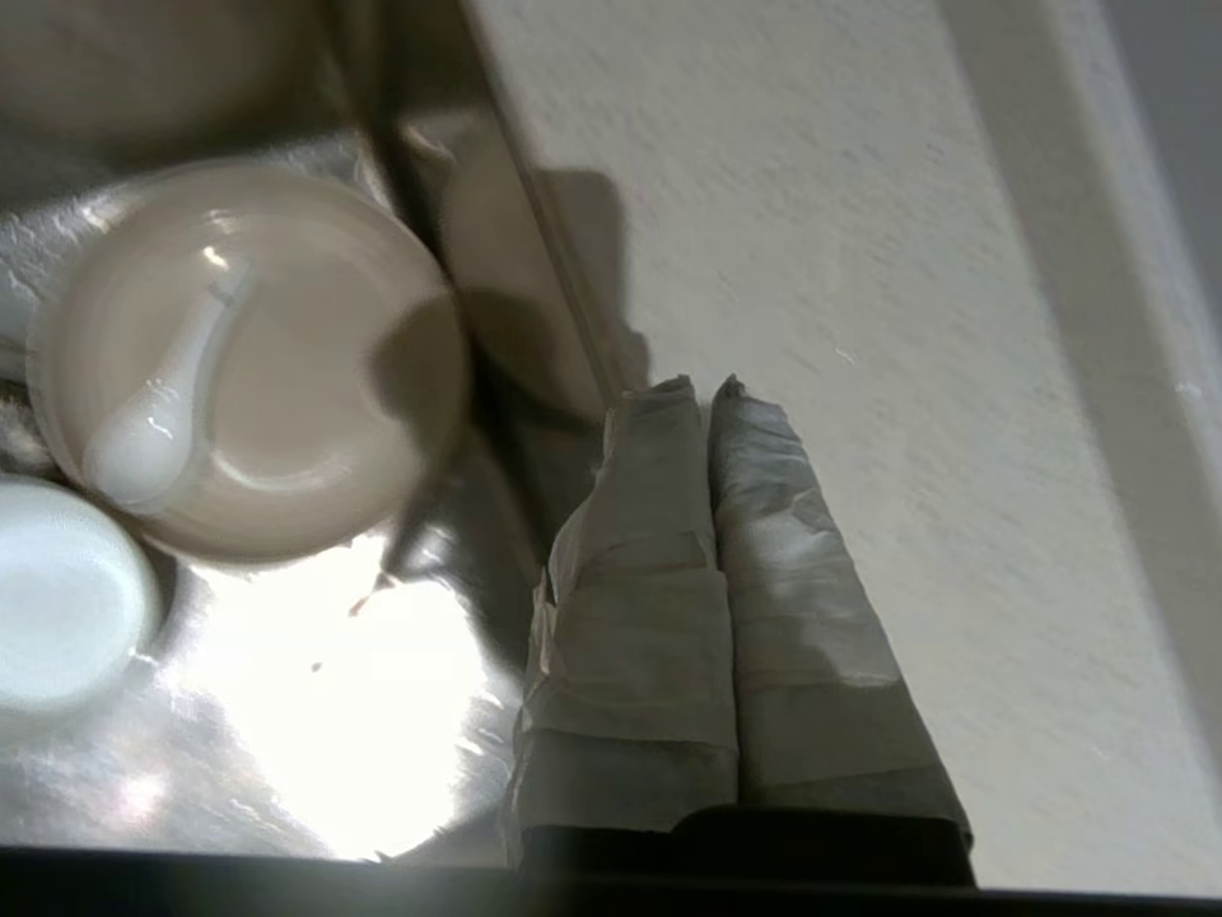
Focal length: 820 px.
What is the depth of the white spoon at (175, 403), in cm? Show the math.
Physical size: about 12.3 cm
Opposite edges: (111, 499), (248, 296)
Apparent size = sqrt((248 - 111)^2 + (499 - 296)^2) = 245 px
Depth = focal length * physical size / apparent size = 820 * 12.3 / 245 = 41.2 cm
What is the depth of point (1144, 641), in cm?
28.7
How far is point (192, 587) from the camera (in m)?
0.428
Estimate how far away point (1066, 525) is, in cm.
28.9
